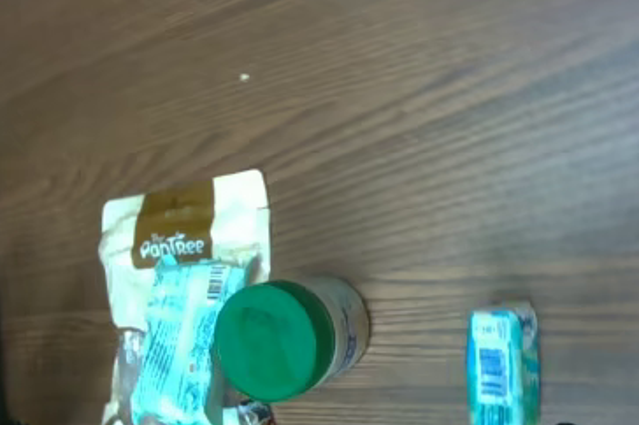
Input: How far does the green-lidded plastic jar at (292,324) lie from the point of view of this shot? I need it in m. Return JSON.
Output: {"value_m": 0.307}
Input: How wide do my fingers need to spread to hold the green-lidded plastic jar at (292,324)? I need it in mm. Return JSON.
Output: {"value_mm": 60}
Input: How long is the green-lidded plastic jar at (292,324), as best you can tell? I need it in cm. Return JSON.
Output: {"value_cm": 9.5}
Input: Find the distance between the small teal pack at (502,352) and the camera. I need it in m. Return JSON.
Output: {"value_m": 0.288}
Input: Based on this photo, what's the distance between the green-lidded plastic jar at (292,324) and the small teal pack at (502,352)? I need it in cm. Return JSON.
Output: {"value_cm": 10.9}
